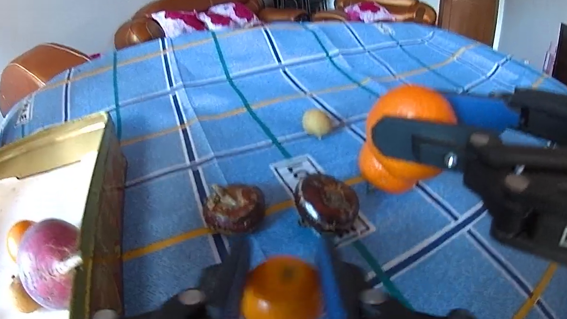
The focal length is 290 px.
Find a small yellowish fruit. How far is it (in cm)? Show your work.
Pixel: (316, 121)
Opposite edges: (303, 116), (331, 130)
Span in pixels = sqrt((331 - 303)^2 + (130 - 116)^2) = 31 px
Real span ≈ 2.9 cm
Depth = focal length * real span / span in pixels = 290 * 2.9 / 31 = 27.1 cm
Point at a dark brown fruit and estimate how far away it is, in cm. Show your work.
Pixel: (232, 209)
Opposite edges: (203, 208), (264, 208)
Span in pixels = 264 - 203 = 61 px
Real span ≈ 3.9 cm
Depth = focal length * real span / span in pixels = 290 * 3.9 / 61 = 18.5 cm
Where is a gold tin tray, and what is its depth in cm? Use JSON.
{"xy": [87, 138], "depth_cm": 23.2}
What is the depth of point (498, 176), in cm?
6.7
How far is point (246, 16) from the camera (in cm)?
271.0
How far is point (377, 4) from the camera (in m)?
3.025
